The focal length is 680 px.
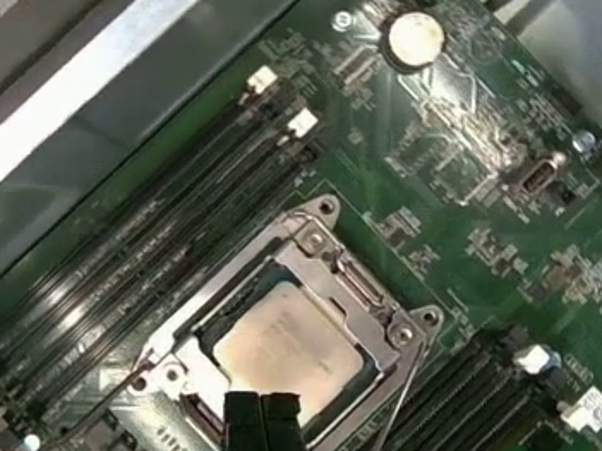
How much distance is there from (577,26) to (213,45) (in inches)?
6.21

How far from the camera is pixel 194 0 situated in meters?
0.101

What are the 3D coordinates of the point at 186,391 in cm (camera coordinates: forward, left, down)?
(24.8, 4.2, 6.0)

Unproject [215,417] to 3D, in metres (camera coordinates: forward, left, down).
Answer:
(0.247, 0.031, 0.068)

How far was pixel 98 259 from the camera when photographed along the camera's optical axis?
0.244m

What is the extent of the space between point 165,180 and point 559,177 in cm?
14.7

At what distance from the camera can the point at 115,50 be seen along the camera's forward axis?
9.9cm

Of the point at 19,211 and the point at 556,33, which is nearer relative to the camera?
the point at 19,211

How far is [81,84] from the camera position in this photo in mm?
99

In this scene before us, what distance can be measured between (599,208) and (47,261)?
20.6 centimetres

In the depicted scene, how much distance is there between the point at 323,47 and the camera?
253mm

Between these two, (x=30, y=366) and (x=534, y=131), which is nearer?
(x=30, y=366)

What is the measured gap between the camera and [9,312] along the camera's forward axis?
0.790 feet

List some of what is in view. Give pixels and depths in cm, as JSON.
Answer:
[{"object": "cpu", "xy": [283, 343], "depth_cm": 24.7}]

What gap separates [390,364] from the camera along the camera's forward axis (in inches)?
10.02

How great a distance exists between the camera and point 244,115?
0.806 ft

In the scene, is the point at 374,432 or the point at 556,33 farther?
the point at 556,33

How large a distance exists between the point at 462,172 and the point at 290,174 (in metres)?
0.065
